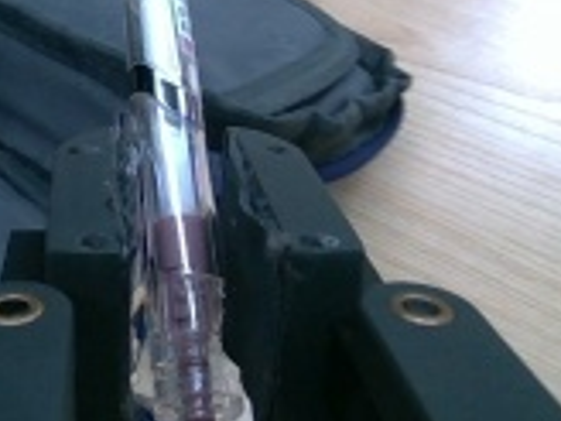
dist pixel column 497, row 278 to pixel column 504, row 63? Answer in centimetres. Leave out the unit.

7.9

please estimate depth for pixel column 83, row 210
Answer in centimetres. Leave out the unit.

7.9

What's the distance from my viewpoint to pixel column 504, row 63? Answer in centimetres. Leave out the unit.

25.0

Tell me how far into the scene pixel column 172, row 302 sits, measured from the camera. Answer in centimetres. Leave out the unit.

8.9

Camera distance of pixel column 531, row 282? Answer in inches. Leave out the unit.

8.1

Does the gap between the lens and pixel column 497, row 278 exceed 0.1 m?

yep

